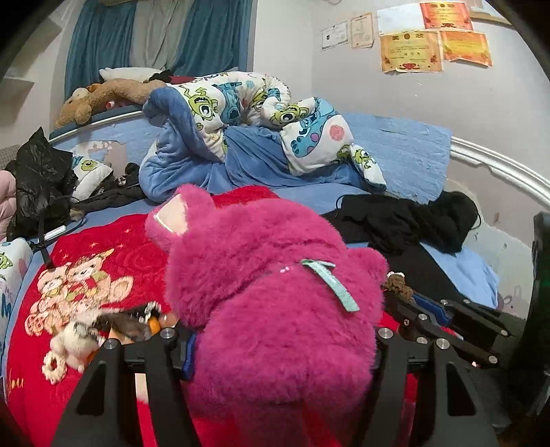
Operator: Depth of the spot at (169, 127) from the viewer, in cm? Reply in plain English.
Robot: 73.7 centimeters.
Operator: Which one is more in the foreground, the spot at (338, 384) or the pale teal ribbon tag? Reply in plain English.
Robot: I'd say the spot at (338, 384).
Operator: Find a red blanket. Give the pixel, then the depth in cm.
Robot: (113, 247), 49.5 centimeters
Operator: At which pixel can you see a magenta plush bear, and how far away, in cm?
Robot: (272, 303), 7.0 centimeters
